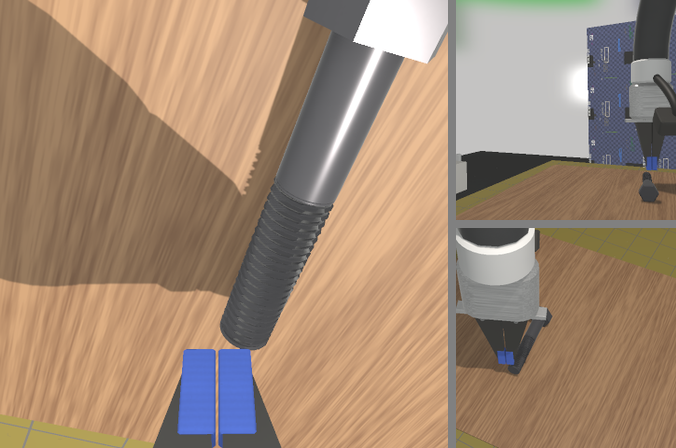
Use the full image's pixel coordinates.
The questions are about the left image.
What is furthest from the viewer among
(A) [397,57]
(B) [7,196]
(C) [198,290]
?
(C) [198,290]

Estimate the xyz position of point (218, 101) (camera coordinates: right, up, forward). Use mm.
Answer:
(-1, 30, 110)

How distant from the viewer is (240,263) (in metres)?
0.139

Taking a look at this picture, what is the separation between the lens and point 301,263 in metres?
0.115

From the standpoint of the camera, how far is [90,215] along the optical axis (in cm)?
12.8

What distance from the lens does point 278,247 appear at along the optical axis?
11.2 cm

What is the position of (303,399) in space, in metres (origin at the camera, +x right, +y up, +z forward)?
(0.031, -0.069, 0.179)

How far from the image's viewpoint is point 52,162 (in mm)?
119

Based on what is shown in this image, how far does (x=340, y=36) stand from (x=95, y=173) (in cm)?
6.9

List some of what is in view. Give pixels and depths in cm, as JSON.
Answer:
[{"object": "bolt", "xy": [327, 144], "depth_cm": 9.5}]

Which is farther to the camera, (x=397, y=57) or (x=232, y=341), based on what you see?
(x=232, y=341)

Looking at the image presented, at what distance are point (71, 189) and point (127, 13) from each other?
0.048m

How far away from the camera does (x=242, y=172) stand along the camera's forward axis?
121mm

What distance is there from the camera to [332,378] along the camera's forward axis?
6.75 inches

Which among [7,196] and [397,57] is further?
[7,196]

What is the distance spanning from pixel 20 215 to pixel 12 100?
3.4 centimetres

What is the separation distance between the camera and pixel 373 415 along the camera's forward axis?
0.186 m

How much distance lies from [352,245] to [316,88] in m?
0.058
